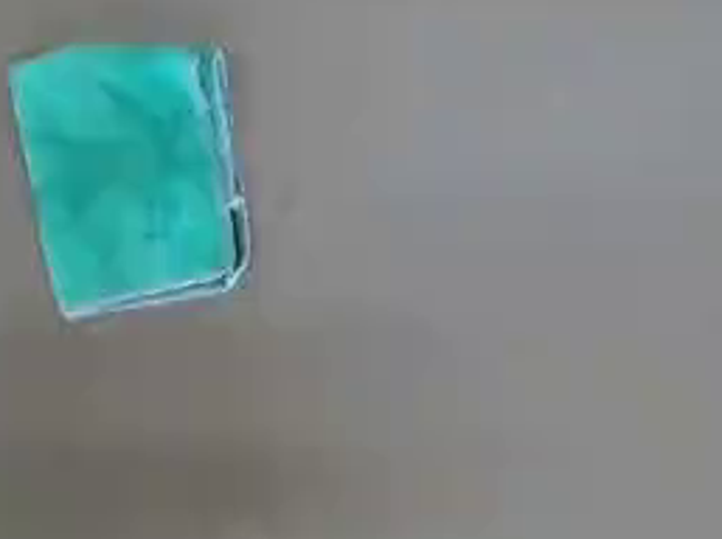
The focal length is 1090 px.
Question: Determine whether the teal cloth is wider than 20 cm.
Answer: no

Question: What's the distance to the teal cloth from the camera position (centimetres)? A rough figure will do.
Answer: It's about 61 cm away.

